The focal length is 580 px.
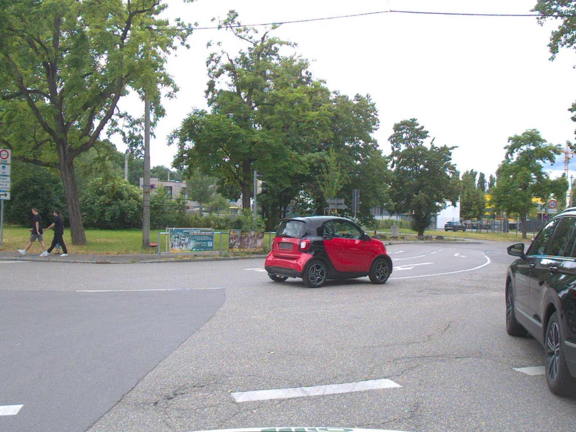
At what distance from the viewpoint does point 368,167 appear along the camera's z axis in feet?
160

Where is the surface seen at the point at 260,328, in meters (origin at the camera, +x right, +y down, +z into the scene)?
(-0.37, 1.45, 7.88)

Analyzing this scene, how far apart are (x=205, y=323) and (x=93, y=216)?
36.5 metres

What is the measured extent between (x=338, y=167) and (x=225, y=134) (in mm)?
19799

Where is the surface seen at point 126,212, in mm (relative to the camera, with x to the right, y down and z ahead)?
(-12199, -274, 43756)

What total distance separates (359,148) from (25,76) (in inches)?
1182

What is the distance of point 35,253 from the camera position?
2274 centimetres

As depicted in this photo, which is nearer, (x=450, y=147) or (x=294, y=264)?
(x=294, y=264)

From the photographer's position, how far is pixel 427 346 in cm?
695

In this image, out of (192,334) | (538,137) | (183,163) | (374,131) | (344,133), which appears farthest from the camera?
(538,137)

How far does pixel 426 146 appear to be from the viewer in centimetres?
6081

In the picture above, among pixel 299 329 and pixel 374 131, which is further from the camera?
pixel 374 131

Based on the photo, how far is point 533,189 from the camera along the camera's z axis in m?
72.1

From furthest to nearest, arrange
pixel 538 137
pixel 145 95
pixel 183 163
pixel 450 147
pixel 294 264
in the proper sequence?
pixel 538 137, pixel 450 147, pixel 183 163, pixel 145 95, pixel 294 264

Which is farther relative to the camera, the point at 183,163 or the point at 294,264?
the point at 183,163

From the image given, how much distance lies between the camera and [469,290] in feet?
42.1

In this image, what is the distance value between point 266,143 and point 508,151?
52499 mm

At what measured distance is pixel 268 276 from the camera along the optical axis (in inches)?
523

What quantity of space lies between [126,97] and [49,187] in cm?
1867

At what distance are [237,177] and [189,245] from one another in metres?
9.35

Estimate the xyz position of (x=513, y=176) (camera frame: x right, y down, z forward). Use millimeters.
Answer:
(27451, -4536, 71447)

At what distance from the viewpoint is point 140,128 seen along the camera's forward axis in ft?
93.4

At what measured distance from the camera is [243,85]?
30491mm
